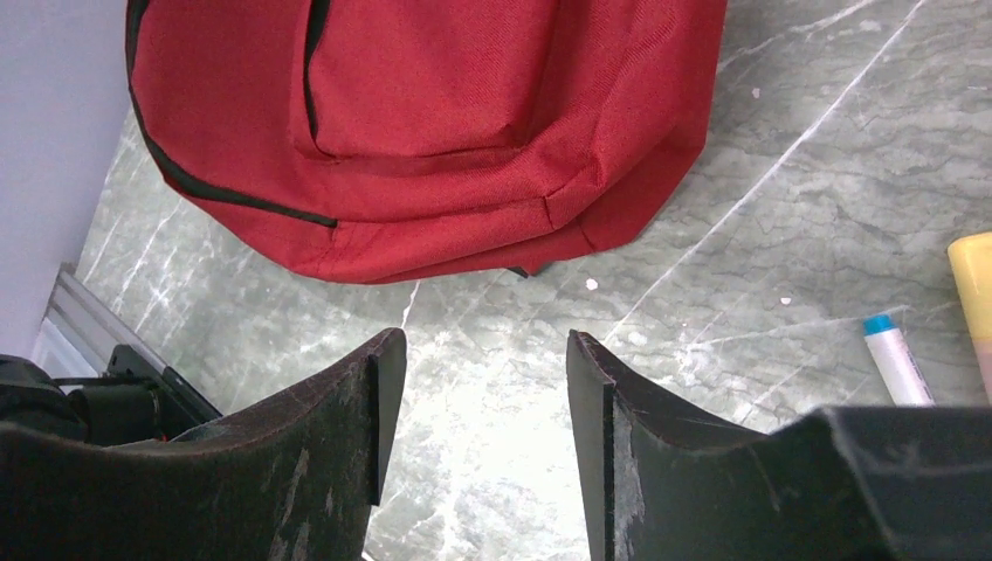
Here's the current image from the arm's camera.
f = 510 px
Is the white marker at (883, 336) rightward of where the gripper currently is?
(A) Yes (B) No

A

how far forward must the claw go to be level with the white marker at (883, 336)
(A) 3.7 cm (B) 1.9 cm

A

